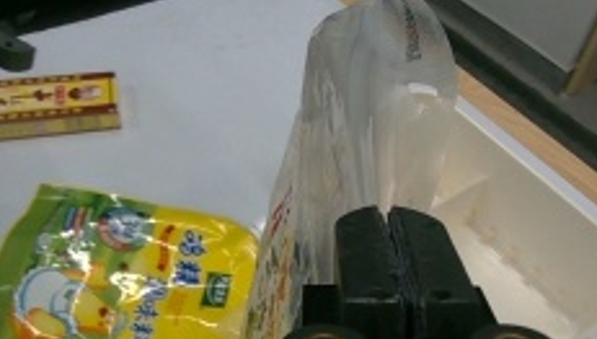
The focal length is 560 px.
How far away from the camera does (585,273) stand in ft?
1.321

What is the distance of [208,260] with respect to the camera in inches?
17.53

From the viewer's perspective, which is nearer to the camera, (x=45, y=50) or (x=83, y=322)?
(x=83, y=322)

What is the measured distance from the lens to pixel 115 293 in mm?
416

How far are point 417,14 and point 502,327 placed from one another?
96mm

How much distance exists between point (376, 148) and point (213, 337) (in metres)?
0.309

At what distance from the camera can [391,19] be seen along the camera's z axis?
14.9 cm

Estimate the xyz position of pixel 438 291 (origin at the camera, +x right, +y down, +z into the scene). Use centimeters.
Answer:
(2.0, 1.7, 7.8)

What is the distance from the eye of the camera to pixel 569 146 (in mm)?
1493

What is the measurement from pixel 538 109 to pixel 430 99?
1625 mm

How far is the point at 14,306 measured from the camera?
397 millimetres

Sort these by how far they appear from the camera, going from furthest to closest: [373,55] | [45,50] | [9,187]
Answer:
1. [45,50]
2. [9,187]
3. [373,55]

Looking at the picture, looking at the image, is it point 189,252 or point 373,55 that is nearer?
point 373,55

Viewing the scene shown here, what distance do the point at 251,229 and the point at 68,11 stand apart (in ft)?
4.892

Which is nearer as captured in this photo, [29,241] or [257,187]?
[29,241]

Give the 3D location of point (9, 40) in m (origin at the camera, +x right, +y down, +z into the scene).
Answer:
(-0.149, -0.066, 0.305)

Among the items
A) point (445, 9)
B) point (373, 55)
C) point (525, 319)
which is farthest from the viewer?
point (445, 9)

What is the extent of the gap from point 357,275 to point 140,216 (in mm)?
397

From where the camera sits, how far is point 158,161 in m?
0.528

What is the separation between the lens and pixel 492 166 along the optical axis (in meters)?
0.445

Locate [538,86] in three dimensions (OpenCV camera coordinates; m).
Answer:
(0.718, -0.246, 1.654)

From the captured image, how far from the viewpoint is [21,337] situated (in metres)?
0.390

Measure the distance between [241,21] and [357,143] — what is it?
58.8cm
